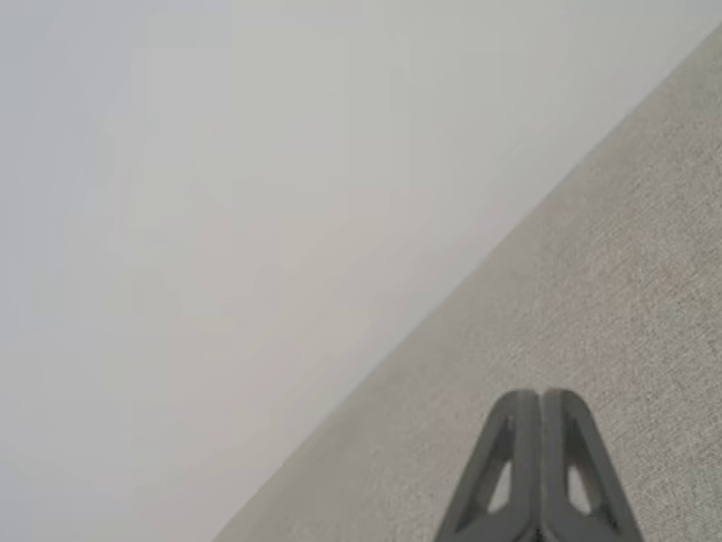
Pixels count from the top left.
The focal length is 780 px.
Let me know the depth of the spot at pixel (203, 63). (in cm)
53.0 centimeters
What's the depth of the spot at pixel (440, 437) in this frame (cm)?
36.3 centimeters
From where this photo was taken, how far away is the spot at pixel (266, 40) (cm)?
51.6 centimeters
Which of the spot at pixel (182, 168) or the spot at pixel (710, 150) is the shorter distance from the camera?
The spot at pixel (710, 150)
